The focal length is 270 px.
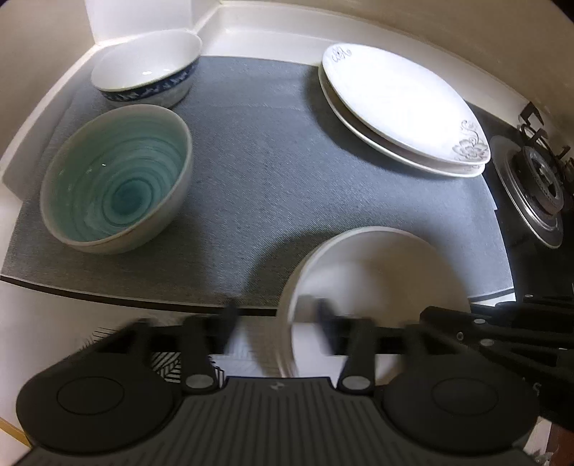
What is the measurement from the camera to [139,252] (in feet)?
0.581

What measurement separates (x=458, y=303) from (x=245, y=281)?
14.2 cm

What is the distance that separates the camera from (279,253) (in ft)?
0.621

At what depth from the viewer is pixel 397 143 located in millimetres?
190

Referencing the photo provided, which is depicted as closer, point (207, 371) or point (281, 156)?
point (207, 371)

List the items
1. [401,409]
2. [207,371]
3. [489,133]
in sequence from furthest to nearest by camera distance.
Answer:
[489,133] → [207,371] → [401,409]

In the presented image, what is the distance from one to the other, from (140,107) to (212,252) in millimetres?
129

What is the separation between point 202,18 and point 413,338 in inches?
15.82

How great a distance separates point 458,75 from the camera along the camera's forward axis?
0.353 meters

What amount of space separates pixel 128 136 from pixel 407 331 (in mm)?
229

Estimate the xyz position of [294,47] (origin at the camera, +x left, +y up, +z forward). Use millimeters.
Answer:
(-23, 287, 323)

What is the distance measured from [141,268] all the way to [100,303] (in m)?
0.042

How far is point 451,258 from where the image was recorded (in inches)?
7.99

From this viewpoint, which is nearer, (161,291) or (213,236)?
(161,291)

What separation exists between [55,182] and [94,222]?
4.8 cm

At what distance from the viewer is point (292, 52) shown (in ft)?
1.035

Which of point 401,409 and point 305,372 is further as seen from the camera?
point 305,372

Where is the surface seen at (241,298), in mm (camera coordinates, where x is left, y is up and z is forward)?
(25, -39, 173)

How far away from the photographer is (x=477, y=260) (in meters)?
0.205

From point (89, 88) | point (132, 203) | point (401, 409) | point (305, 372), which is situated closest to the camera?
point (401, 409)

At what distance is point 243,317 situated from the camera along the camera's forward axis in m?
0.168

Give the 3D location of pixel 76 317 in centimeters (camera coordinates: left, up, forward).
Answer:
(15.1, -5.8, 15.0)

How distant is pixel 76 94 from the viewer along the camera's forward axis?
0.695 ft
